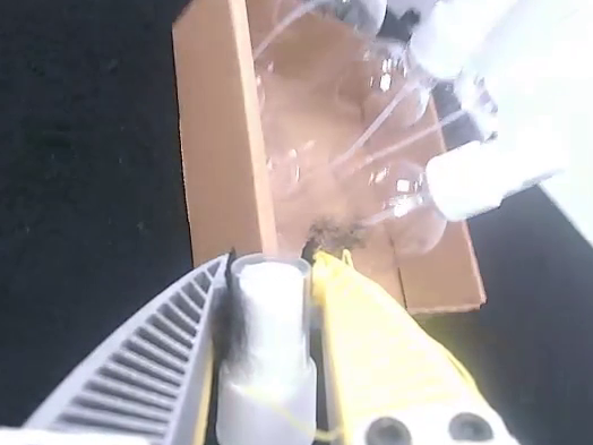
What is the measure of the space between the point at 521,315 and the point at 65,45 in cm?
37.8

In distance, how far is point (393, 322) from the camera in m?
0.107

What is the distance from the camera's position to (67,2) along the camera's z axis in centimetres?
24.9

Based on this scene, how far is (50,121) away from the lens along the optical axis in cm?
22.1

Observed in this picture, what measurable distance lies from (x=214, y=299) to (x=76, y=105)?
15.7cm

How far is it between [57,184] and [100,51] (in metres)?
0.078

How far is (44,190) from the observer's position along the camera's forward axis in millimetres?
209

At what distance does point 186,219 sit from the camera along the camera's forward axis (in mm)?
248

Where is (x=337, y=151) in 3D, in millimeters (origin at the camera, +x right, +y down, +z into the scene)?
(28, -48, 341)

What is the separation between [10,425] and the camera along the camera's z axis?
0.173 metres

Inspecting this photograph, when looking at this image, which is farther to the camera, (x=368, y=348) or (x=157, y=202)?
(x=157, y=202)

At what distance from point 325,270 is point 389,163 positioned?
228 millimetres

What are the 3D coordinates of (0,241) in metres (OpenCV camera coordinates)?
(-0.108, 0.007, 0.192)

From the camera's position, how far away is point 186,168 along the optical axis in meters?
0.256

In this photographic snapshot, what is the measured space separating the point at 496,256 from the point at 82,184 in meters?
0.338

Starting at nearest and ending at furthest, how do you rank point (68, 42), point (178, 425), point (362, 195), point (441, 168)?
point (178, 425), point (441, 168), point (68, 42), point (362, 195)

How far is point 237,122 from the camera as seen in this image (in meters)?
0.222

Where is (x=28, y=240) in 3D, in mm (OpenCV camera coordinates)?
(-101, 7, 198)

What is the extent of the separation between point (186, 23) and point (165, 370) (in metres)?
0.222

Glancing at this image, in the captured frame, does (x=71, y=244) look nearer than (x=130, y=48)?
Yes

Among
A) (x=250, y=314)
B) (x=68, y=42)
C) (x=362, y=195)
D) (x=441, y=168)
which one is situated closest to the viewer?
(x=250, y=314)

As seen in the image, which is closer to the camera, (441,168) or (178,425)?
(178,425)

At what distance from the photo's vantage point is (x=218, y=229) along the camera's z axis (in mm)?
226
